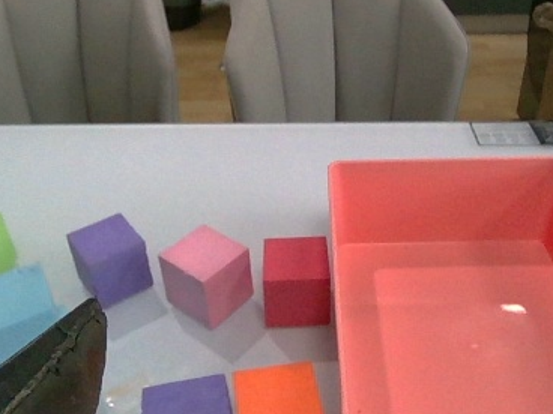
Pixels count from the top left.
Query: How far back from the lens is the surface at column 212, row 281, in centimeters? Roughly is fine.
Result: about 55 cm
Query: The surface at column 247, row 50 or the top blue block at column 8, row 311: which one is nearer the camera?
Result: the top blue block at column 8, row 311
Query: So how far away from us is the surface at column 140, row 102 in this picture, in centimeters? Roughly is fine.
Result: about 119 cm
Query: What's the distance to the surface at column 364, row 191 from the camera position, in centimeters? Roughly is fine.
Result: about 62 cm
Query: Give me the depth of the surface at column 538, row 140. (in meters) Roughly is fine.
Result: about 0.85 m
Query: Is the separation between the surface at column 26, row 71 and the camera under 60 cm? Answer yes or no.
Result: no
